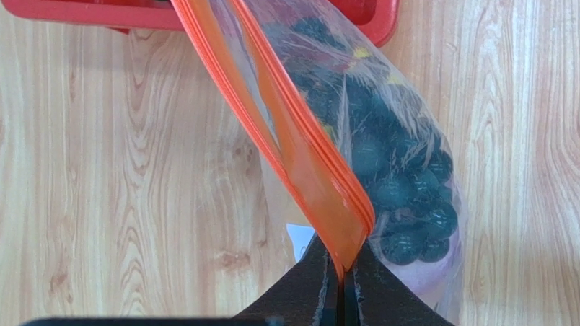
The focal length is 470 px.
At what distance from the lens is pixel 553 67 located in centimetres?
31.6

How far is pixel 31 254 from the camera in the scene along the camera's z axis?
471 mm

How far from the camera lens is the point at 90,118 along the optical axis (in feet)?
1.46

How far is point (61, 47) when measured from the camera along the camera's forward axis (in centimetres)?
45.1

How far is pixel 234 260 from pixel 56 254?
7.11 inches

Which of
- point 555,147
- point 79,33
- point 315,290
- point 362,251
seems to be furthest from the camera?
point 79,33

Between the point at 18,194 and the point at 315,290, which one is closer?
the point at 315,290

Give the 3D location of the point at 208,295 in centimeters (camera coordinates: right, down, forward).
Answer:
(-6.9, 11.5, 41.1)

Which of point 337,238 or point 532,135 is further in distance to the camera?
point 532,135

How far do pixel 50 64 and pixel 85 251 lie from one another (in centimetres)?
17.3

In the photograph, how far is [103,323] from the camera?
3.5cm

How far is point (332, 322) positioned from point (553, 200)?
30.5 centimetres

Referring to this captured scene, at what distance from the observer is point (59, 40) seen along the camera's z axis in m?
0.45

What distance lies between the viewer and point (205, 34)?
4.06 inches

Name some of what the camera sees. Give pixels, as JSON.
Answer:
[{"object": "thin orange-red zipper strip", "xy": [252, 98]}]

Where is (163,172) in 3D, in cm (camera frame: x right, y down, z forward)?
(-10.8, 0.9, 42.1)

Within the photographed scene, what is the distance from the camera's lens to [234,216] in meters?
0.40
